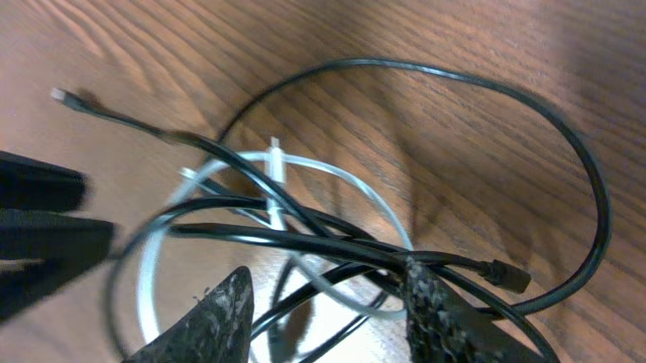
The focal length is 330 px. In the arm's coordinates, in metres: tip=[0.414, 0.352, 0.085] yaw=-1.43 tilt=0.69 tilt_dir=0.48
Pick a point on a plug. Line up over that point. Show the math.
Plug: at (506, 276)
Going straight down, the gripper lands at: (362, 277)
Gap right in the image ≈ 0.070 m
Gap up in the image ≈ 0.003 m
Image right, in the arm's axes = (cos(yaw), sin(yaw)) = (cos(-1.43), sin(-1.43)) = (0.140, -0.990)
Image up, in the arm's axes = (-sin(yaw), cos(yaw)) = (0.990, 0.140)
Move = gap right × image right + gap up × image up = 0.070 × (0.140, -0.990) + 0.003 × (0.990, 0.140) = (0.013, -0.069) m
Goal = tip + move = (0.414, 0.352) + (0.013, -0.069) = (0.427, 0.283) m
Length of the move = √(0.013² + (-0.069)²) = 0.070 m
Lined up already (within 0.02 m)? 0.070 ≥ 0.02, so no
